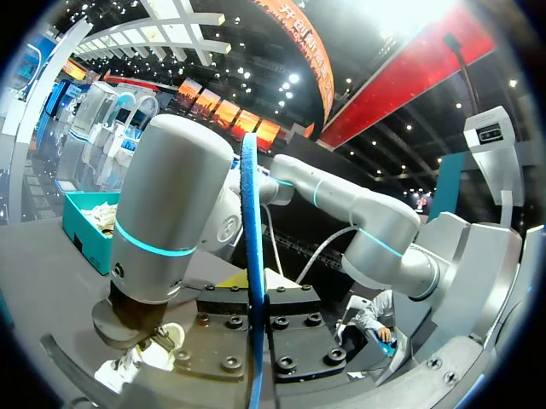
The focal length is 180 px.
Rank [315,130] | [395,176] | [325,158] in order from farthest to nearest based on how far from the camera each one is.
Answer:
1. [395,176]
2. [315,130]
3. [325,158]

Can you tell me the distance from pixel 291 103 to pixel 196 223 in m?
5.843

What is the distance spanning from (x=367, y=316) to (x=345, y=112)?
13.838 feet

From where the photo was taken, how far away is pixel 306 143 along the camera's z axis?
228.1 cm

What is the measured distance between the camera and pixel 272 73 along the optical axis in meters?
4.079

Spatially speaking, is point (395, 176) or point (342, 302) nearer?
point (342, 302)

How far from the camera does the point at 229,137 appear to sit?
576.7 cm

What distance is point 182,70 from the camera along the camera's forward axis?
469.6 cm

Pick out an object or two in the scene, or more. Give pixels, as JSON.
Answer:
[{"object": "insole", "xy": [250, 213]}]

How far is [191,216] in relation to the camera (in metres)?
0.143

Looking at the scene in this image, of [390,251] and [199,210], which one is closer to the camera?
[199,210]

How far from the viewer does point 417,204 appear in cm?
551.9

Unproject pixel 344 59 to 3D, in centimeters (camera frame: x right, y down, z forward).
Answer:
(168.7, -316.3, 271.1)

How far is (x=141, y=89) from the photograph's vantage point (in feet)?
12.344

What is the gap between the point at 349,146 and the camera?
567.5 cm

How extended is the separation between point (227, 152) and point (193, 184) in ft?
0.142

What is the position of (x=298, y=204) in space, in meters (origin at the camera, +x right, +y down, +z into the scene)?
(0.427, 0.000, 2.451)

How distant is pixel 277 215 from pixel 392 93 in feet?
9.841
